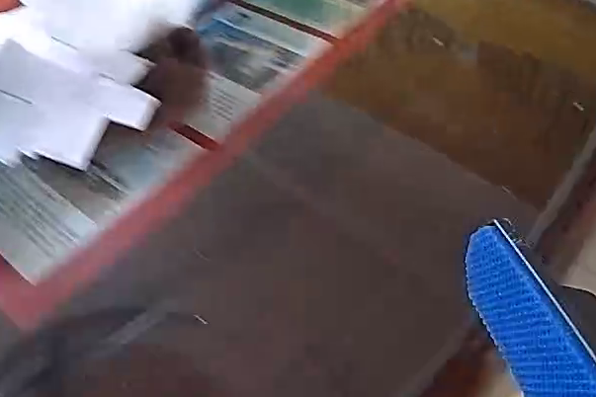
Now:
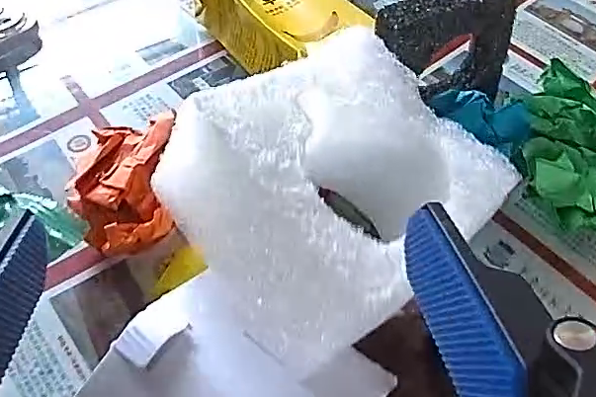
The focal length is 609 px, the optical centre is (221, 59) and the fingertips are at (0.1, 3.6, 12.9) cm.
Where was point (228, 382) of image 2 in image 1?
[48, 57]
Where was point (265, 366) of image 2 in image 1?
[69, 53]
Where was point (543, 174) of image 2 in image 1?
out of view
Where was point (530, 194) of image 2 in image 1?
out of view
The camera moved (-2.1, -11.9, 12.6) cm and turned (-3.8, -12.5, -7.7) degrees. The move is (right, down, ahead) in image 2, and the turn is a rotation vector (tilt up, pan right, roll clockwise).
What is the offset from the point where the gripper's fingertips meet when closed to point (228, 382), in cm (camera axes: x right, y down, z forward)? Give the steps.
Match in image 1: (48, 57)
Lens distortion: too large to triangulate
Estimated depth ≈ 16.4 cm
Right of the camera ≈ 0.2 cm
Down from the camera ≈ 9.7 cm
From the fingertips = (right, down, depth) - fingertips = (0.2, 9.7, 16.4) - (0.1, 3.6, 12.9) = (0.1, 6.1, 3.5) cm
Is that point where the fingertips would close? no
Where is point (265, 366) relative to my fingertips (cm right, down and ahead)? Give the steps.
Match in image 1: (69, 53)
Lens distortion: too large to triangulate
Estimated depth ≈ 16.8 cm
Right of the camera ≈ 1.3 cm
Down from the camera ≈ 9.4 cm
From the fingertips = (right, down, depth) - fingertips = (1.3, 9.4, 16.8) - (0.1, 3.6, 12.9) = (1.2, 5.8, 3.9) cm
Is that point where the fingertips would close? no
